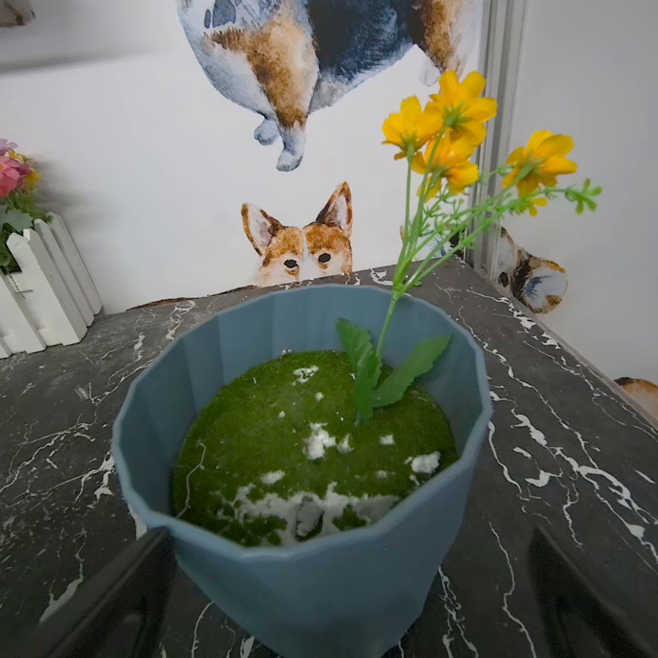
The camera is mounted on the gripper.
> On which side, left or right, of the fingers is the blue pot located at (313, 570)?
left
